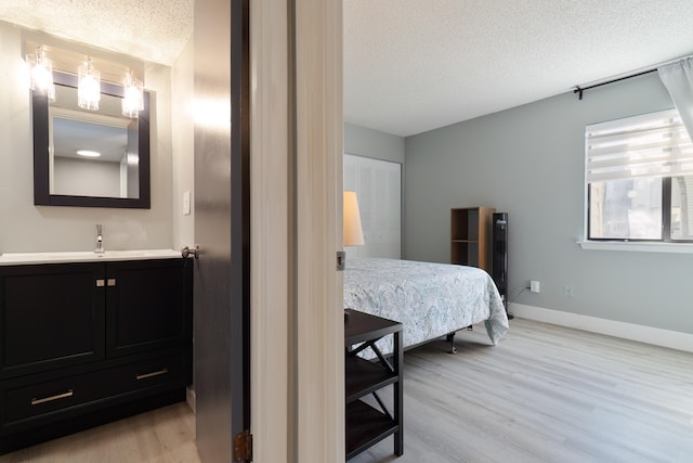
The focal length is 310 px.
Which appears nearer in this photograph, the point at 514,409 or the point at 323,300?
the point at 323,300

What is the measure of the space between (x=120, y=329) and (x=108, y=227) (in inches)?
29.3

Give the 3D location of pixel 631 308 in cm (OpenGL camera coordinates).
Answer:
(274, -74, -297)

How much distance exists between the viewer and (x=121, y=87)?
2068 mm

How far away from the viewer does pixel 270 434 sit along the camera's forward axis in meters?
0.85

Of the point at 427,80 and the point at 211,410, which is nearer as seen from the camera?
the point at 211,410

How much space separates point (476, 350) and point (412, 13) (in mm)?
2670

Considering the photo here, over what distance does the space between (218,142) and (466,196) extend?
3.88 metres

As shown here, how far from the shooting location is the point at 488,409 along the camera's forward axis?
179 cm

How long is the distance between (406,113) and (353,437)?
369 cm

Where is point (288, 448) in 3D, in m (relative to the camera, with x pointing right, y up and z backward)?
(-0.17, -0.62, -0.89)

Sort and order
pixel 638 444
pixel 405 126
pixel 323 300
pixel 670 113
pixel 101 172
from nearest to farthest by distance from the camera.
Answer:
pixel 323 300
pixel 638 444
pixel 101 172
pixel 670 113
pixel 405 126

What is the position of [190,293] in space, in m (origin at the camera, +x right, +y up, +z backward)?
(-0.94, -0.37, -1.87)

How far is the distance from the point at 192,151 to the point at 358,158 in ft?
9.63

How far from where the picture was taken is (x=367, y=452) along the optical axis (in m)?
1.45

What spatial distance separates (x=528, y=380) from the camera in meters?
2.15

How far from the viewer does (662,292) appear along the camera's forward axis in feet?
9.23

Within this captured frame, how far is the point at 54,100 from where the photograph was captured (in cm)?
187

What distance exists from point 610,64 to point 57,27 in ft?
13.6

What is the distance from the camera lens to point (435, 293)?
2281mm

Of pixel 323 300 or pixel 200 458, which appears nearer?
pixel 323 300

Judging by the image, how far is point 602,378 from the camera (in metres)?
2.16

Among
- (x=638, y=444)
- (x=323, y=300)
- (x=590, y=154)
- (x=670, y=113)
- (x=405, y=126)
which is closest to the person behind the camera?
(x=323, y=300)
